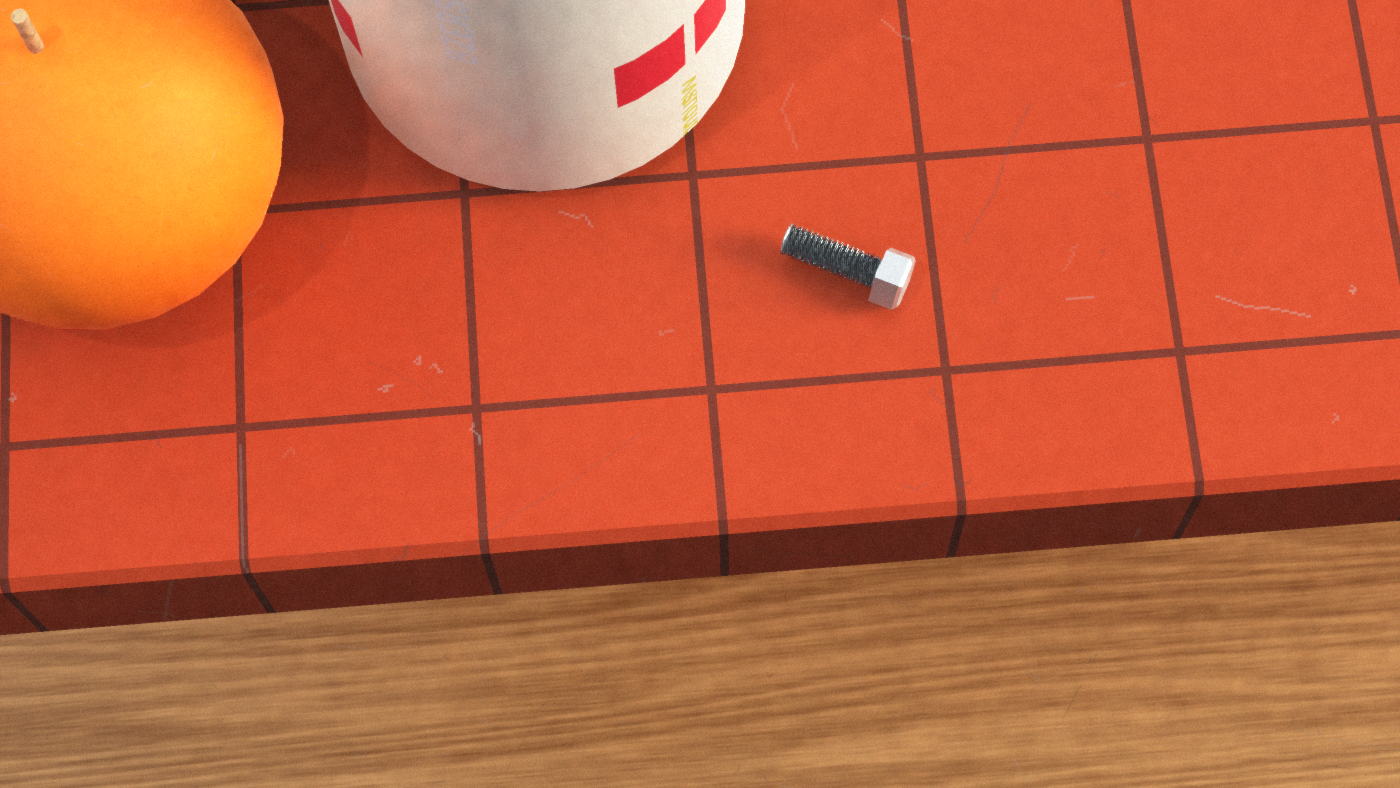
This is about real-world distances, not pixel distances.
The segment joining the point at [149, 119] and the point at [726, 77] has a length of 11 centimeters.
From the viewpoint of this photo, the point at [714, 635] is 108 centimeters away.
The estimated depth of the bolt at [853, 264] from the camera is 45 centimeters.
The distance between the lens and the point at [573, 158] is 45 centimeters.
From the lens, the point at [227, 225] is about 43 centimeters away.
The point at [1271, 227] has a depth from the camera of 46 centimeters.
